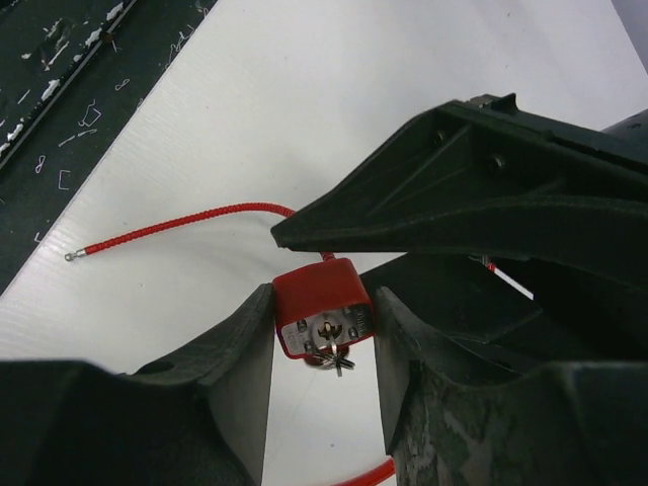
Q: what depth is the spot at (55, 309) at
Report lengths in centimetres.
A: ~26.0 centimeters
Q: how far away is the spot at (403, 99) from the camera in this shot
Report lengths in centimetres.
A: ~39.8 centimeters
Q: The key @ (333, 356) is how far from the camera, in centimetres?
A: ~13.5 centimeters
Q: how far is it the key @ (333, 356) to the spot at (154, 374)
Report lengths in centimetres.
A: ~7.4 centimeters
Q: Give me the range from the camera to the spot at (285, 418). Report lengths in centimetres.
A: ~34.9 centimeters
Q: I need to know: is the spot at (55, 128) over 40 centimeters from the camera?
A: no
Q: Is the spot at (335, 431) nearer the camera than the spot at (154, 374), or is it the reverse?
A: the spot at (154, 374)
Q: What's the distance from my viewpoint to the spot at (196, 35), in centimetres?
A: ~29.7 centimeters
